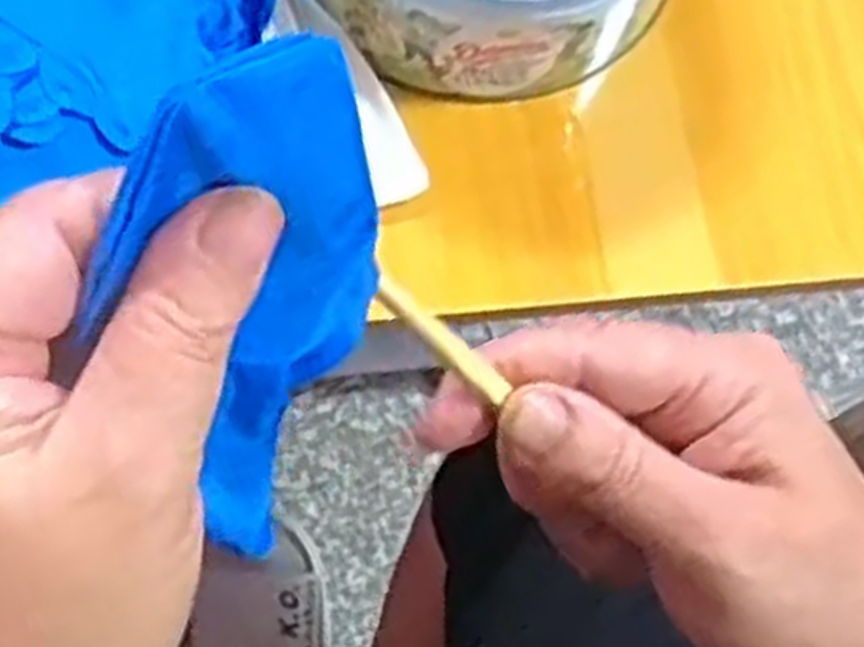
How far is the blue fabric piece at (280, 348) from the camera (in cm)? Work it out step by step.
Endpoints: (310, 36), (247, 558)
Physical span ≈ 10.0 cm
Span in pixels = √((310 − 247)² + (558 − 36)²) = 526 px
Focal length ≈ 1180 px
Depth = focal length × physical span ÷ span in pixels = 1180 × 10.0 ÷ 526 = 22.4 cm
